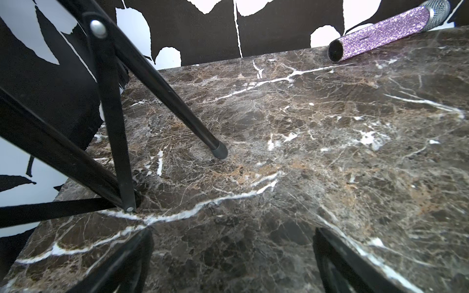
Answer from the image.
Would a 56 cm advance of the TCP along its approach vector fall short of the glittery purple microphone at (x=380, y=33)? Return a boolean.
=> false
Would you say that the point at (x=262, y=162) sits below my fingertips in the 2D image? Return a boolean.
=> false
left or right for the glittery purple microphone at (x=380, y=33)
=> right
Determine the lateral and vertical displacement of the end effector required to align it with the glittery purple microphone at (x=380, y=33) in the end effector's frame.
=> right by 26.9 cm / up by 12.0 cm
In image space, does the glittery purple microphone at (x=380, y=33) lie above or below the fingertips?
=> above
